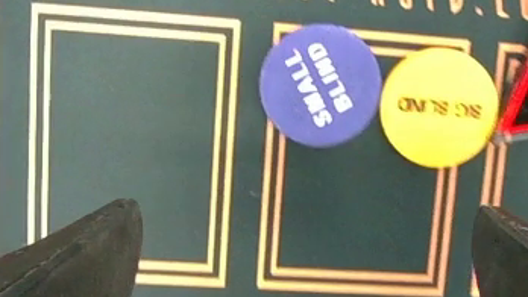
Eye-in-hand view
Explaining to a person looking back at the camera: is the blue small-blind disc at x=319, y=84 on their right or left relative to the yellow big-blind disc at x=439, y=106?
Right

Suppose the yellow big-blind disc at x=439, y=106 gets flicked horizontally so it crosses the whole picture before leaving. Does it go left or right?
Left

